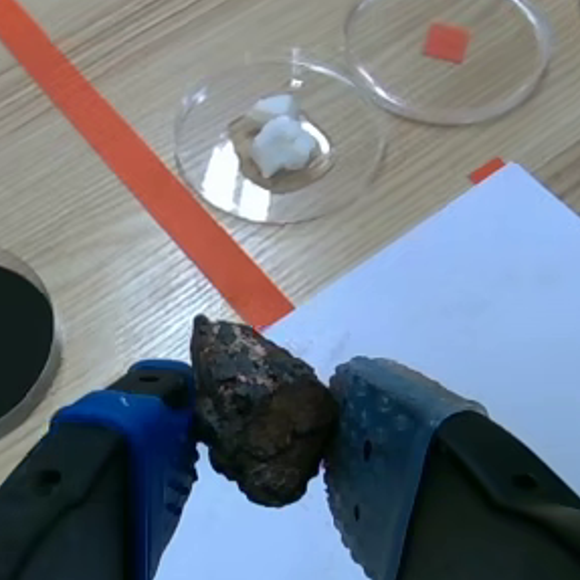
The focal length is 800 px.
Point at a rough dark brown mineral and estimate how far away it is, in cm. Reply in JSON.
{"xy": [265, 415], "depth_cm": 13.5}
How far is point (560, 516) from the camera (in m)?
0.09
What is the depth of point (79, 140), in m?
0.35
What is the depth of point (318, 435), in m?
0.14
